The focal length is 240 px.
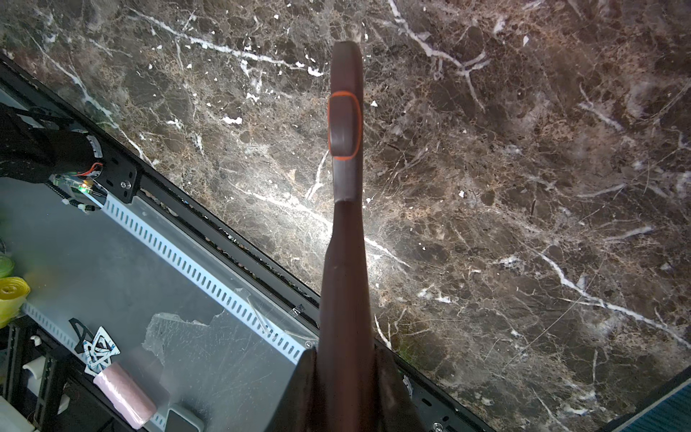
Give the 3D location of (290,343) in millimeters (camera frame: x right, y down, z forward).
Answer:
(-86, 185, 403)

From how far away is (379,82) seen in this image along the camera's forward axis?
292 millimetres

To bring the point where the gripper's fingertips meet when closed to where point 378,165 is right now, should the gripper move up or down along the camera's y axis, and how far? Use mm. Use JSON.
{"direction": "up", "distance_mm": 122}

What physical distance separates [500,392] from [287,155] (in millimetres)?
428

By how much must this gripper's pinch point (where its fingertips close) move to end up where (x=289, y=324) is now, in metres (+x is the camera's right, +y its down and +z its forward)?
(-0.085, 0.100, 0.299)

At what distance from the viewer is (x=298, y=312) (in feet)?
1.273

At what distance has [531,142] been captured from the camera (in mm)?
269

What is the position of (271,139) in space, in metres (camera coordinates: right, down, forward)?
(-0.100, -0.112, 0.340)

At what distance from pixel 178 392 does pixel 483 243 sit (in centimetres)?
62.2

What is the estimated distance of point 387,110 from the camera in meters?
0.297

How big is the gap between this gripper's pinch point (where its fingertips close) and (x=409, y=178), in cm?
25.3

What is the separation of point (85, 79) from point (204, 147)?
9.26 inches

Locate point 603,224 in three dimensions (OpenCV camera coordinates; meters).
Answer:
(0.290, 0.000, 0.269)

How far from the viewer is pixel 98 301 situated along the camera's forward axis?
495mm

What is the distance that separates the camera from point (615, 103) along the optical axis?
0.245 meters

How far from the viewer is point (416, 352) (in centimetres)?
36.0

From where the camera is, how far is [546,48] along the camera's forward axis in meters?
0.249

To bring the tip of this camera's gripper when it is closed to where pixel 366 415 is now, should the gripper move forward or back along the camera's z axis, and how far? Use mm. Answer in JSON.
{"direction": "back", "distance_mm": 28}

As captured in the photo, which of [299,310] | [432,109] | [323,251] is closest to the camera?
[432,109]

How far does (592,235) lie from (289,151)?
1.236 ft

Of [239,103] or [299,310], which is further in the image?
[299,310]

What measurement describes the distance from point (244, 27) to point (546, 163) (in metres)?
0.399

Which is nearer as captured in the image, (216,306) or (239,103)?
(239,103)

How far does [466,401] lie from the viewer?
351 mm

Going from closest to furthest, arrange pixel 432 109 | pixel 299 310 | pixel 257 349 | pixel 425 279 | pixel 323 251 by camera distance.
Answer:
pixel 432 109 < pixel 425 279 < pixel 323 251 < pixel 299 310 < pixel 257 349

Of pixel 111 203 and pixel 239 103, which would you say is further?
pixel 111 203

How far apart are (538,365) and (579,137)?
265 millimetres
